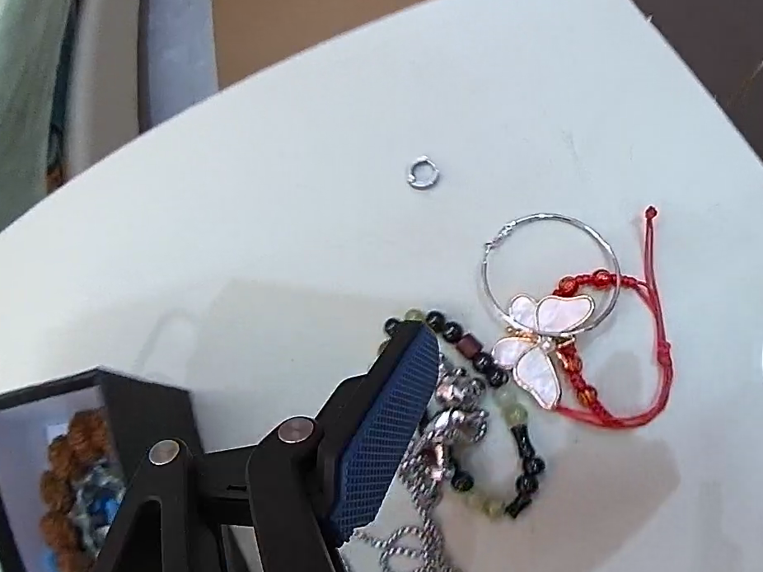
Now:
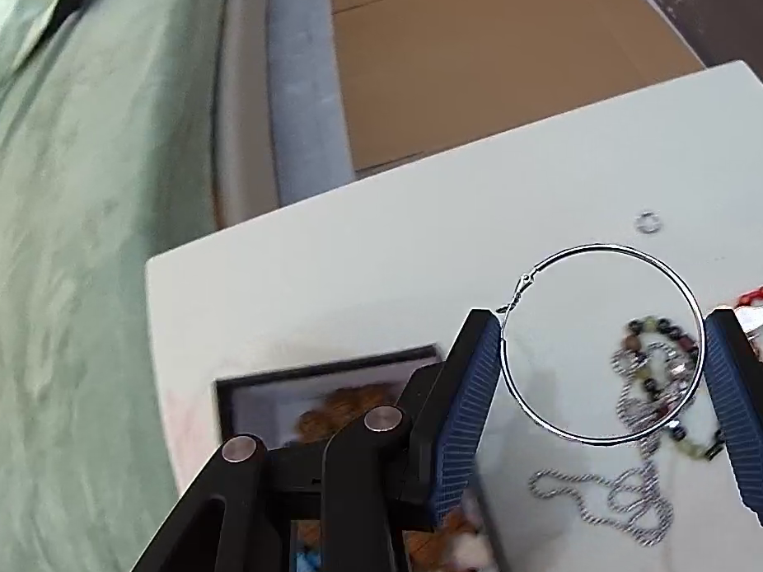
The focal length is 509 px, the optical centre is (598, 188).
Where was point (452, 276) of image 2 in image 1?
[187, 263]
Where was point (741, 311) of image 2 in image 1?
[558, 299]
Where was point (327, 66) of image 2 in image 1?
[203, 28]
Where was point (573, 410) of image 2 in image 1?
hidden
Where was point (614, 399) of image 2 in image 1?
hidden
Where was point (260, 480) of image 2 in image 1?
on the gripper
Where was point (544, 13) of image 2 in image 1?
out of view
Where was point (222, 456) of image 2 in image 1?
on the gripper
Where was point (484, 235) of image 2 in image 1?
[222, 207]
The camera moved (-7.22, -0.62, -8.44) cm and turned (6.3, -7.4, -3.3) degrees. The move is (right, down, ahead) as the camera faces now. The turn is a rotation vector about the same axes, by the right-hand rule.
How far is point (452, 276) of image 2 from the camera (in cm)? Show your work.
In image 1: (187, 263)
Lens distortion: too large to triangulate
Estimated depth ≈ 25.7 cm
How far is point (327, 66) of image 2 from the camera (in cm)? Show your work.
In image 1: (203, 28)
Lens distortion: too large to triangulate
Estimated depth ≈ 88.9 cm
